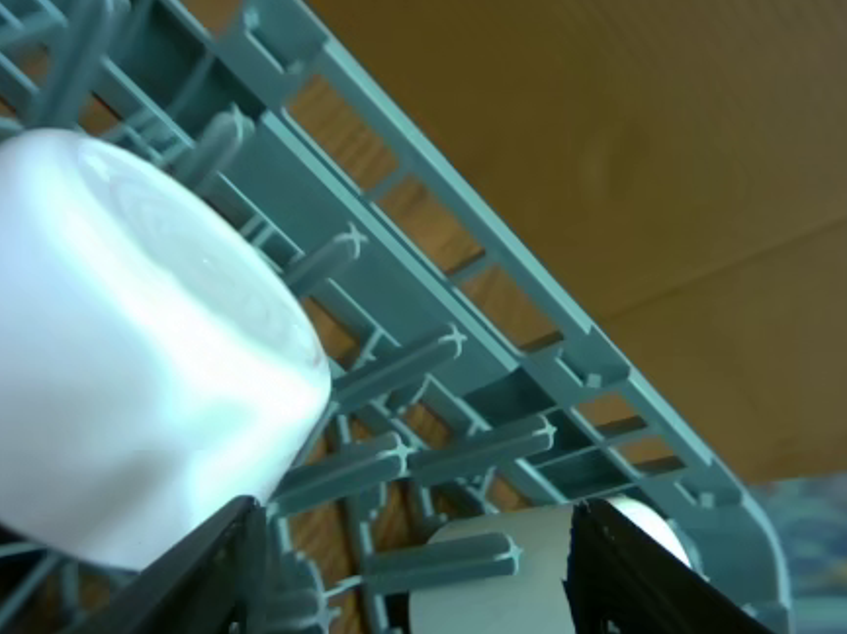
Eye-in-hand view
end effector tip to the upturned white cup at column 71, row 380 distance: 3 inches
